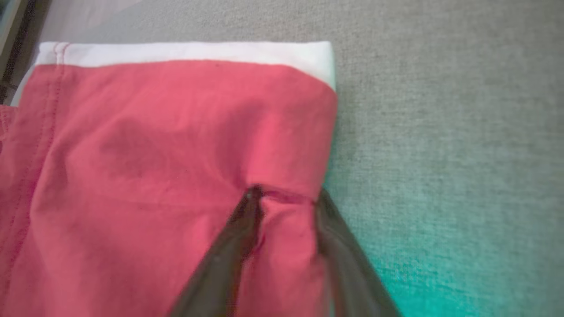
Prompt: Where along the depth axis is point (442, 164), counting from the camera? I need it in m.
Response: 0.082

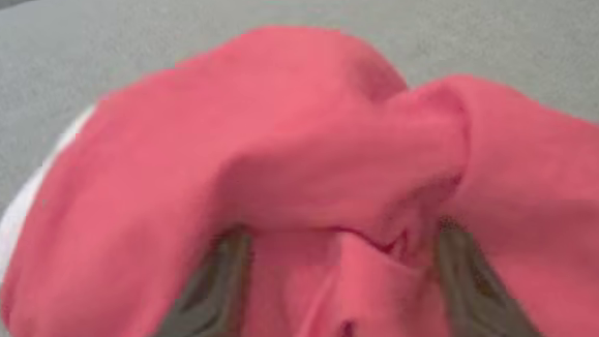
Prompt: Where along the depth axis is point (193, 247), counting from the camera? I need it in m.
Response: 0.094

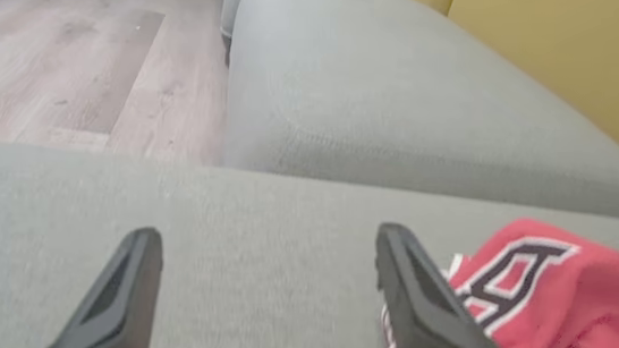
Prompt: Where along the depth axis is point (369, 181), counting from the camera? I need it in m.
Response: 0.675

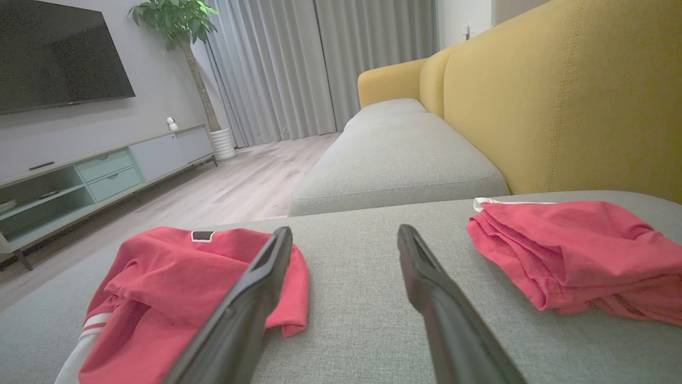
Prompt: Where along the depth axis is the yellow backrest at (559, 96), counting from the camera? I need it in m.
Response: 0.451

